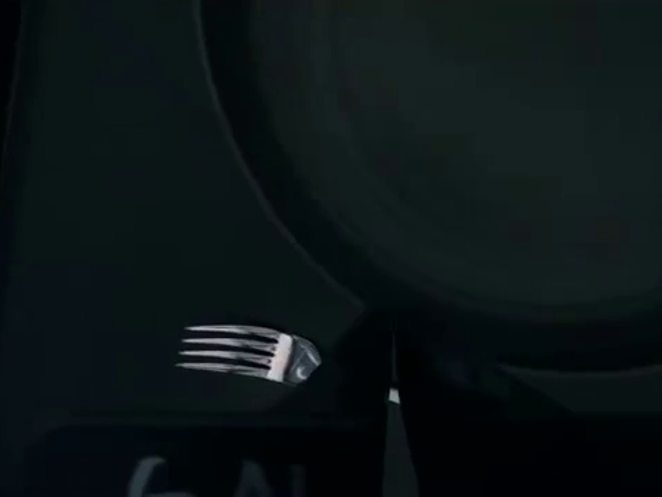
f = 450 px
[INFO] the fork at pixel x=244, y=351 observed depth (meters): 0.194
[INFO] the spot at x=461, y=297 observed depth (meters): 0.171
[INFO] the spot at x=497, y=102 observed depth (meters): 0.169
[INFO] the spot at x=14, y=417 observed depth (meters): 0.207
